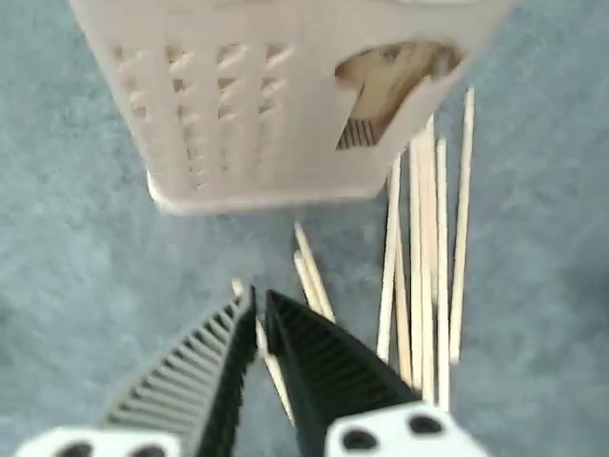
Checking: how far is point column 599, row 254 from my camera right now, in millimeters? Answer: 257 millimeters
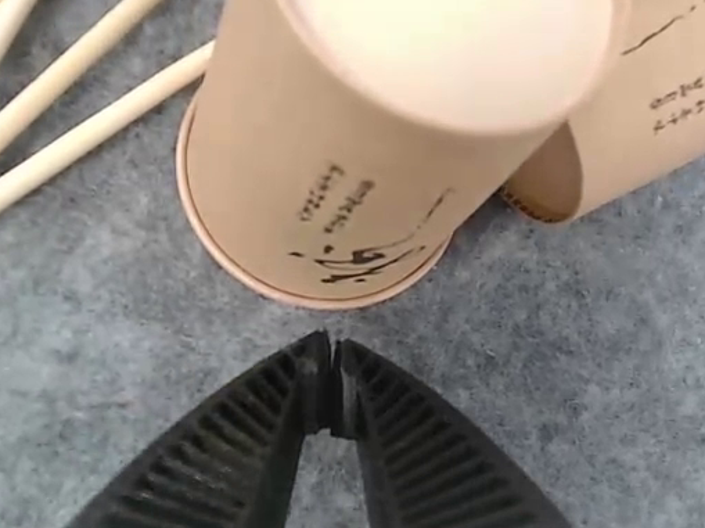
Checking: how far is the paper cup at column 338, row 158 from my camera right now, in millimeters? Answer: 93 millimeters
